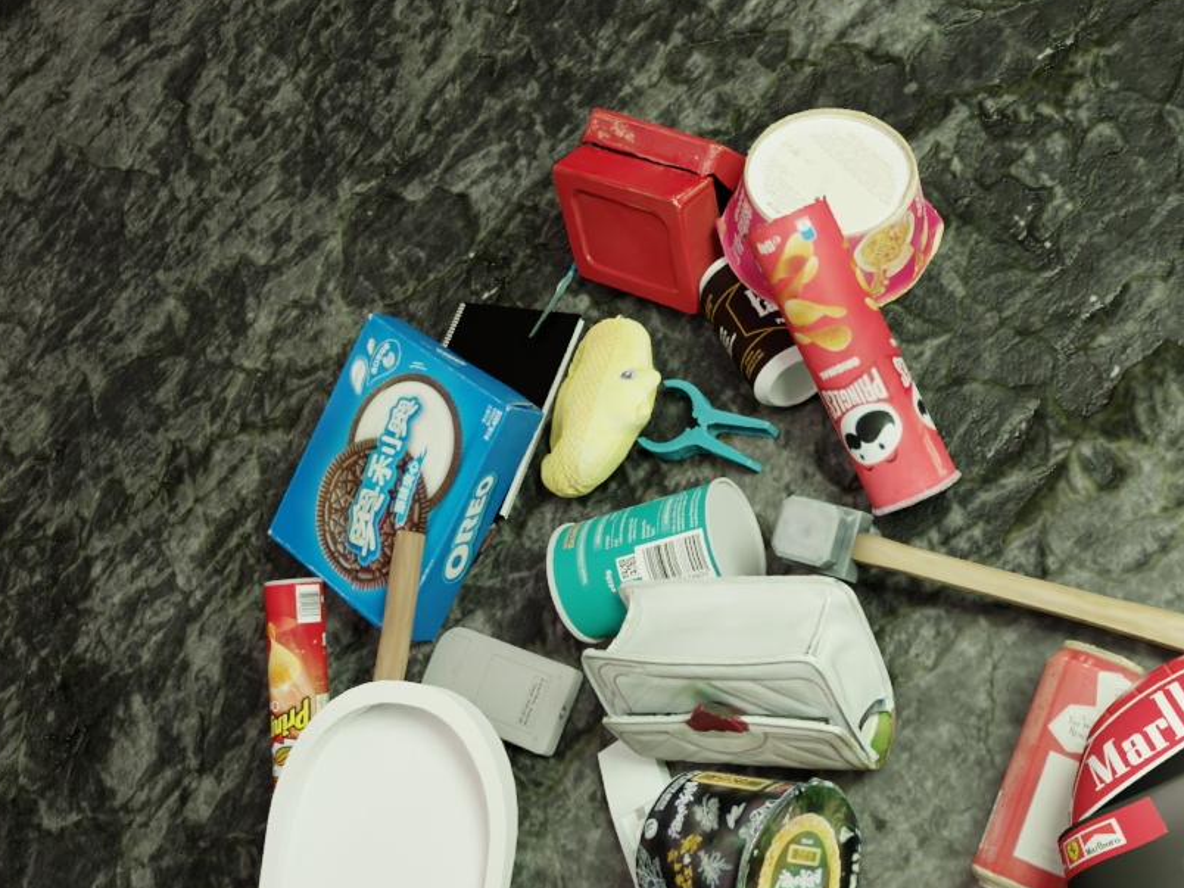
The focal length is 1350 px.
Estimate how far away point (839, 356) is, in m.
0.970
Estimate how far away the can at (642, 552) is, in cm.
107.2
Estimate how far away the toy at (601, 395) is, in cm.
117.5
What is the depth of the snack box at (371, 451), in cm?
121.7
